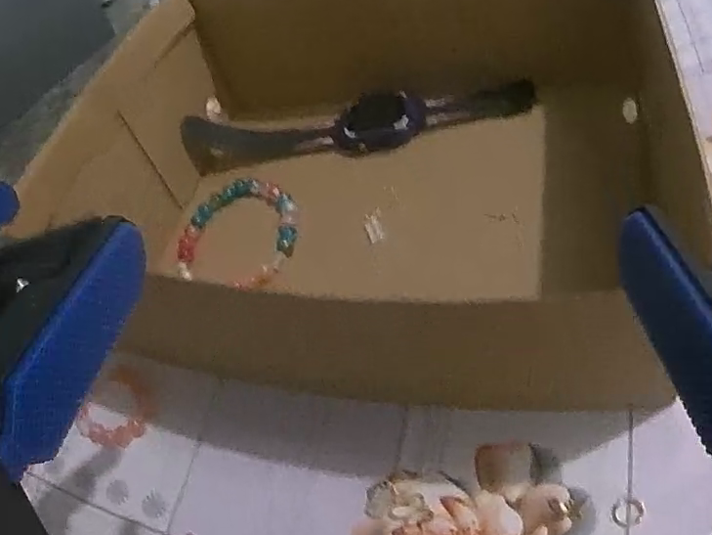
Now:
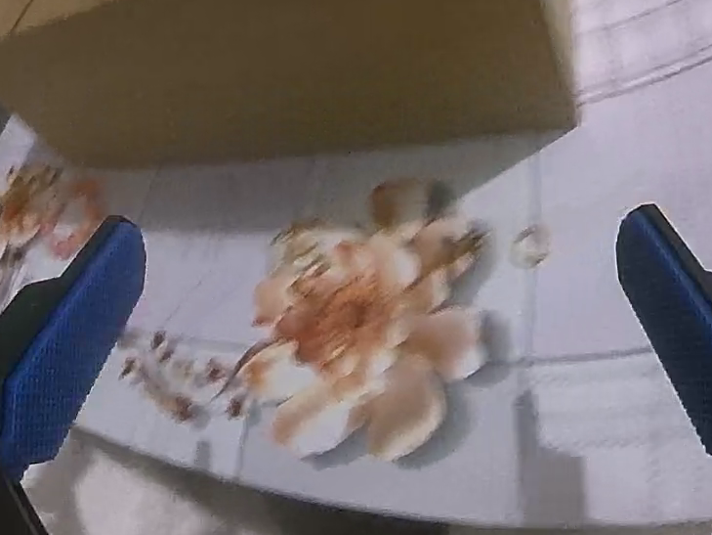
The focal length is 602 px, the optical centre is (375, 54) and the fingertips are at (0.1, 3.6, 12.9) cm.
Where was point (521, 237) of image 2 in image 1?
[618, 506]
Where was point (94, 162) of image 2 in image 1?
[138, 350]
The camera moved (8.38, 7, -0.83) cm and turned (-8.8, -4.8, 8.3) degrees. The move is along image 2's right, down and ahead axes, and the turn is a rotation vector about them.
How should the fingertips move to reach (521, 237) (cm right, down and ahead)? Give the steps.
Match in image 1: (618, 506)
Lens distortion: too large to triangulate
Estimated depth ~ 19.7 cm
Right of the camera ~ 5.0 cm
Down from the camera ~ 6.3 cm
Offset = (right, down, depth) - fingertips = (5.0, 6.3, 19.7) - (0.1, 3.6, 12.9) = (4.9, 2.7, 6.8) cm
Between the fingers? no
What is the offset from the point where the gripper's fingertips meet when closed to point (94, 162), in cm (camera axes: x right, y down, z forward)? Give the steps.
Match in image 1: (138, 350)
Lens distortion: noticeable, but triangulation still works here
Without the rotation = (138, 350) rotated by (8.8, 4.8, -8.3) degrees = (242, 261)
Parallax in x = 242 - 94 = 148 px
Pixels from centre = 242 - 375 = -133 px
Depth = (focal length * move right - pixels from centre * move ahead) / parallax = (602 * 8.38 - (-133) * (-0.83)) / 148 = (5044.76 - 110.39) / 148 = 4934.37 / 148 = 33.3 cm
Right of the camera ~ -17.1 cm
Down from the camera ~ 6.6 cm
Offset = (right, down, depth) - fingertips = (-17.1, 6.6, 33.3) - (0.1, 3.6, 12.9) = (-17.2, 3.0, 20.4) cm
Between the fingers? no
